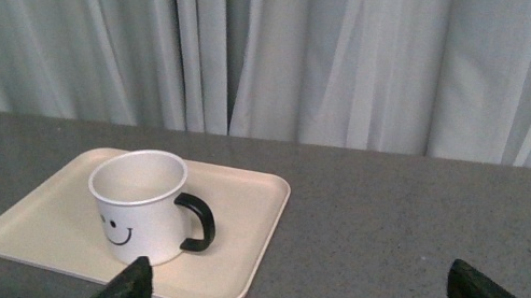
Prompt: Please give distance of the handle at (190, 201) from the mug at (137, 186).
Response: 9 centimetres

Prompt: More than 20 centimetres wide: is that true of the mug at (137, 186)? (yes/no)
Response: no

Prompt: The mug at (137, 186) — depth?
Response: 46 centimetres

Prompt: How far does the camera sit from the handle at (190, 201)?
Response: 40 centimetres

